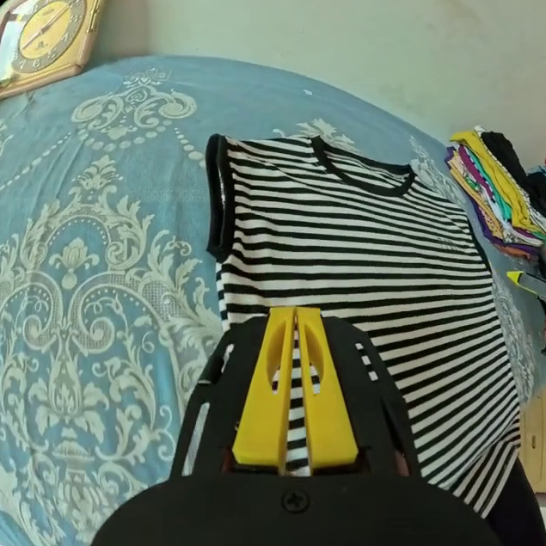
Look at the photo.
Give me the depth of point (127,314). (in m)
0.232 m
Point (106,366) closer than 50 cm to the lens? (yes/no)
Yes
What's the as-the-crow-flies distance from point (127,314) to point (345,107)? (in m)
0.741 m
